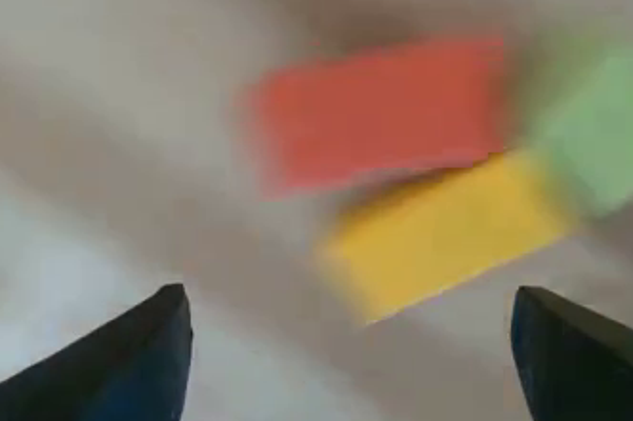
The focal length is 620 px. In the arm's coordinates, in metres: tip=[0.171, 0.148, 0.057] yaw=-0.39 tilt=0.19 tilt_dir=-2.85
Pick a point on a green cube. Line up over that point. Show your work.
Green cube: pixel (616, 120)
Spot straight below the gripper: (371, 189)
Error right in the picture ≈ 0.061 m
Error up in the picture ≈ 0.015 m
Picture right, in the arm's axes = (cos(yaw), sin(yaw)) = (cos(-0.39), sin(-0.39)) = (0.925, -0.380)
Picture up, in the arm's axes = (-sin(yaw), cos(yaw)) = (0.380, 0.925)
Move = error right × picture right + error up × picture up = 0.061 × (0.925, -0.380) + 0.015 × (0.380, 0.925) = (0.062, -0.009) m
Goal = tip + move = (0.171, 0.148) + (0.062, -0.009) = (0.233, 0.139) m
Length of the move = √(0.062² + (-0.009)²) = 0.063 m
Lined up before the move (within 0.02 m)? 0.063 ≥ 0.02, so no
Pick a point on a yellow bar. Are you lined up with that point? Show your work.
Yellow bar: pixel (447, 231)
Spot straight below the gripper: (371, 189)
Error right in the picture ≈ 0.020 m
Error up in the picture ≈ -0.011 m
Picture right, in the arm's axes = (cos(yaw), sin(yaw)) = (cos(-0.39), sin(-0.39)) = (0.925, -0.380)
Picture up, in the arm's axes = (-sin(yaw), cos(yaw)) = (0.380, 0.925)
Move = error right × picture right + error up × picture up = 0.020 × (0.925, -0.380) + (-0.011) × (0.380, 0.925) = (0.014, -0.018) m
Goal = tip + move = (0.171, 0.148) + (0.014, -0.018) = (0.185, 0.130) m
Length of the move = √(0.014² + (-0.018)²) = 0.023 m
Lined up (within 0.02 m)? 0.023 ≥ 0.02, so no
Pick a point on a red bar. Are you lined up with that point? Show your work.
Red bar: pixel (384, 105)
Spot straight below the gripper: (371, 189)
Error right in the picture ≈ 0.002 m
Error up in the picture ≈ 0.021 m
Picture right, in the arm's axes = (cos(yaw), sin(yaw)) = (cos(-0.39), sin(-0.39)) = (0.925, -0.380)
Picture up, in the arm's axes = (-sin(yaw), cos(yaw)) = (0.380, 0.925)
Move = error right × picture right + error up × picture up = 0.002 × (0.925, -0.380) + 0.021 × (0.380, 0.925) = (0.010, 0.019) m
Goal = tip + move = (0.171, 0.148) + (0.010, 0.019) = (0.181, 0.167) m
Length of the move = √(0.010² + 0.019²) = 0.021 m
Lined up (within 0.02 m)? 0.021 ≥ 0.02, so no
